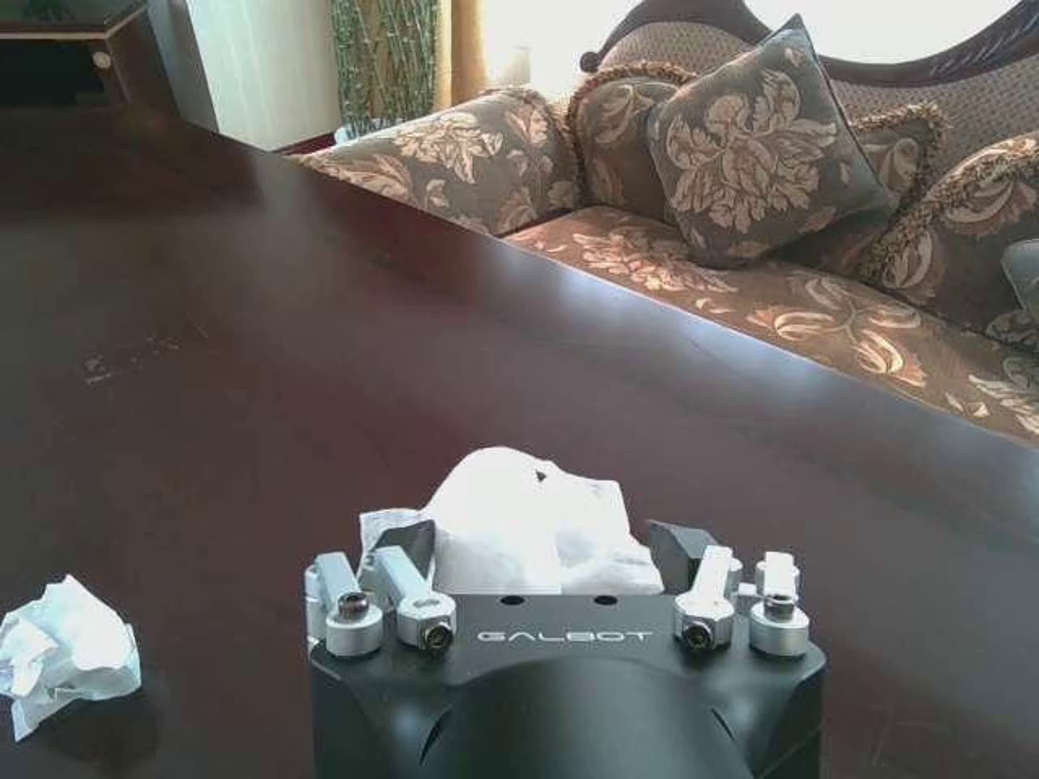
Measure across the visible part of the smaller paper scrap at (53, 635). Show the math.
True span ≈ 3.2 cm
Endpoints: (38, 599), (80, 699)
Span in the image = sqrt((80 - 38)^2 + (699 - 599)^2) = 108 px
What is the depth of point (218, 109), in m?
2.307
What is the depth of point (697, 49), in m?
1.360
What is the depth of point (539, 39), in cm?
230.1
